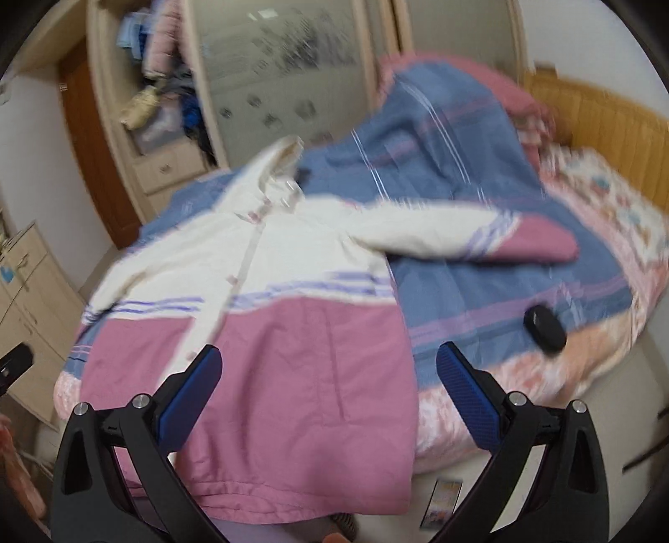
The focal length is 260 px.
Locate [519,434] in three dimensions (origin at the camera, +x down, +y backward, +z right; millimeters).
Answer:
(46, -47, 53)

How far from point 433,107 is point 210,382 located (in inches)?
31.58

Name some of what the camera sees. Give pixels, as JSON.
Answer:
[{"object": "wooden headboard", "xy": [606, 113]}]

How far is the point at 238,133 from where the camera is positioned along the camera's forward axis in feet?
3.476

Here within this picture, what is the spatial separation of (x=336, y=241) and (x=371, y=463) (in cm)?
32.2

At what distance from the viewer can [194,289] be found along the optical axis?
398 mm

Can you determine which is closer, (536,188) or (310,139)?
(536,188)

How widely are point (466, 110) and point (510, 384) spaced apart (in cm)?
71.8

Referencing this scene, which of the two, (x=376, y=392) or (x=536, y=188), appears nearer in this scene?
(x=376, y=392)

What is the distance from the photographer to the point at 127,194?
1.537 metres

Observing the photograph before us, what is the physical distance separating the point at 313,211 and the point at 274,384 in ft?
1.229

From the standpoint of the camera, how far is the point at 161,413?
60 millimetres

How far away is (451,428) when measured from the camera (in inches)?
8.76

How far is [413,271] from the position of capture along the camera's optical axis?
386 mm

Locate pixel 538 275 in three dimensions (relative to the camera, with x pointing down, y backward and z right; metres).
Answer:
(0.005, -0.332, 0.349)

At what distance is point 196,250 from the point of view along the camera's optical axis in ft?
1.601

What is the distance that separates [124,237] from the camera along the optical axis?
1766mm

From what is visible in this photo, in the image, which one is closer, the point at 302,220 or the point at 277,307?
the point at 277,307
